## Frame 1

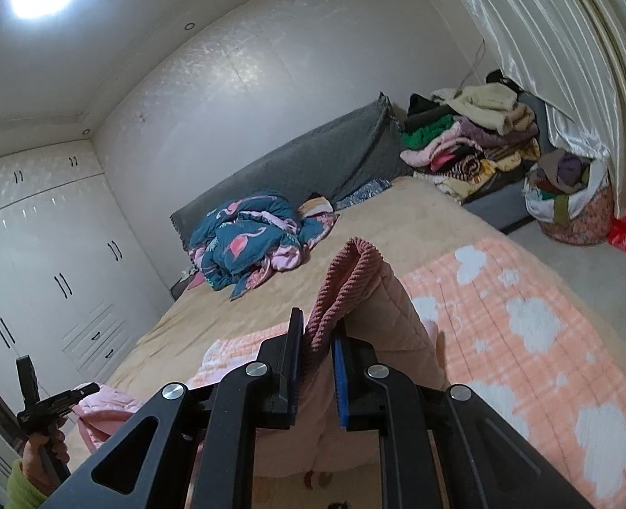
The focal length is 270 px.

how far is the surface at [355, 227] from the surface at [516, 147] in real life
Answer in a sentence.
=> I'd say 1.13 m.
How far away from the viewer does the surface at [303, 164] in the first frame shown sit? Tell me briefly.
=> Maybe 2.03 m.
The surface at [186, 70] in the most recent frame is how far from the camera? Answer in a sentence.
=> It's 1.95 m away.
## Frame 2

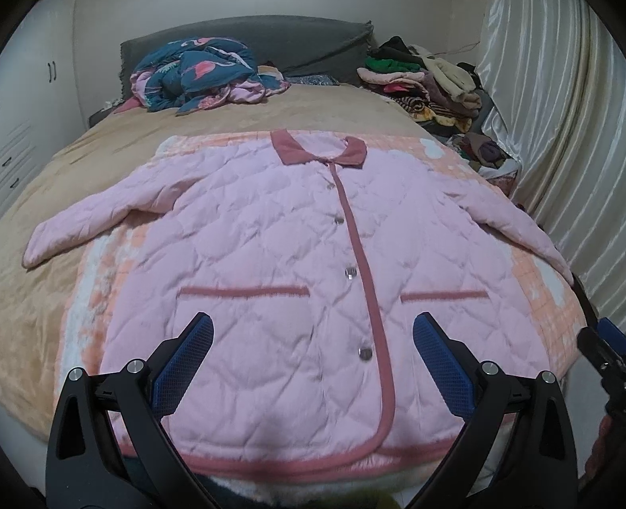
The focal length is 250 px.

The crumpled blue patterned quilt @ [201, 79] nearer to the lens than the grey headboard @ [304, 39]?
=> Yes.
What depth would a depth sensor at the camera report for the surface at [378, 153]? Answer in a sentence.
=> I'd say 0.56 m.
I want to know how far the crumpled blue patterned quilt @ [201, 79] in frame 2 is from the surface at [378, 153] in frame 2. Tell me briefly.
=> 0.95 m or so.
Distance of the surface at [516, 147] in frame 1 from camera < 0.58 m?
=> No.
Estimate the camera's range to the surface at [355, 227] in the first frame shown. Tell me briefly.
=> 1.37 m or so.
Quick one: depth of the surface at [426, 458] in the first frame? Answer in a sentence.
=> I'd estimate 0.04 m.
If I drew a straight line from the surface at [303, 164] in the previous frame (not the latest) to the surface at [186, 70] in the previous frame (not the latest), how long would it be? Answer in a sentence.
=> That's roughly 1.58 m.
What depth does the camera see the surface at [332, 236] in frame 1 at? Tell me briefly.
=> Somewhere near 1.44 m.
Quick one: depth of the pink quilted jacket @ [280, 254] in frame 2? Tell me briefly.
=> About 0.29 m.
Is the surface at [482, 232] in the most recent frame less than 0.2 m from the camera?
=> No.
